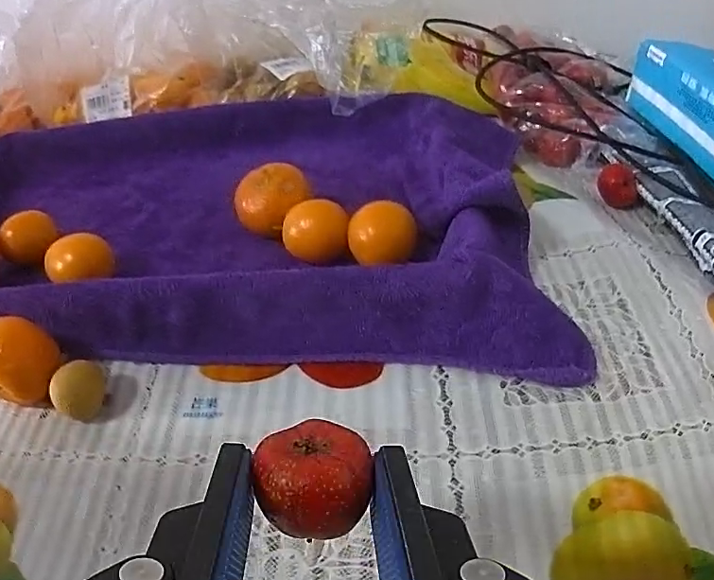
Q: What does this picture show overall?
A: A two-jawed gripper is at a small red fruit above a patterned tablecloth, with orange fruits, a purple cloth and bagged produce beyond it.
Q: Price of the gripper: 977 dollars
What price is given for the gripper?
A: 977 dollars
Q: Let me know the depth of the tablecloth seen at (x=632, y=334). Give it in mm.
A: 248
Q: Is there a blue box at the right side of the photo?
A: Yes, there is.
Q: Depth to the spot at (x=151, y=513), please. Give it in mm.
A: 188
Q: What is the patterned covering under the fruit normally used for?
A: Covering and protecting a table
